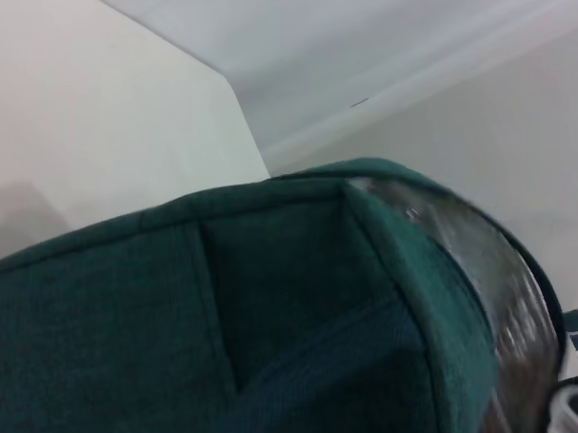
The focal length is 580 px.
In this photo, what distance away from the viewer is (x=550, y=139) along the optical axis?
1425 mm

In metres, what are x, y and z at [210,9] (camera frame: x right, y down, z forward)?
(-0.081, -0.216, 0.609)

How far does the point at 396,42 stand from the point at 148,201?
62.1 cm

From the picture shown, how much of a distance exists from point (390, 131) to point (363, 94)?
322 mm

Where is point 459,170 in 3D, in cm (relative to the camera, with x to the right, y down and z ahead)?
(42.6, -11.4, 146.7)

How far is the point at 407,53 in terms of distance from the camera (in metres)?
1.021

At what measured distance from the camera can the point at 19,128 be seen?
34.6 cm

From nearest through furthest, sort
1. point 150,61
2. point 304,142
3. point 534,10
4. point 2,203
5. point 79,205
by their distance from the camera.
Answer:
point 2,203
point 79,205
point 150,61
point 534,10
point 304,142

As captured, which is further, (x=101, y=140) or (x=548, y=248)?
(x=548, y=248)

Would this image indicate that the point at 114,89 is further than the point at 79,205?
Yes

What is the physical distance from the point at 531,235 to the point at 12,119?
1.371 metres

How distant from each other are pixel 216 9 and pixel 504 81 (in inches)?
39.64

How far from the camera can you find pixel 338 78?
1.005 m

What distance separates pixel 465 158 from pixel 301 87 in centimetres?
64.3

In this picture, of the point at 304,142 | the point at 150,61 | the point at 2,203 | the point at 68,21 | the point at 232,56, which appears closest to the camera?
the point at 2,203

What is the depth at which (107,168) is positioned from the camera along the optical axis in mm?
421

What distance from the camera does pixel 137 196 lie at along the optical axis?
0.448 metres

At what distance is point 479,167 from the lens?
57.45 inches

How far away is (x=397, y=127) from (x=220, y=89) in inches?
31.72

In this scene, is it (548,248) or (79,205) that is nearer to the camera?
(79,205)

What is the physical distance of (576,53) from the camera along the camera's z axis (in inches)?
54.44

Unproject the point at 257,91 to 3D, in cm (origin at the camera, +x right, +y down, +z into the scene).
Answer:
(-4.9, -19.6, 91.3)

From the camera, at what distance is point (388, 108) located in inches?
54.52
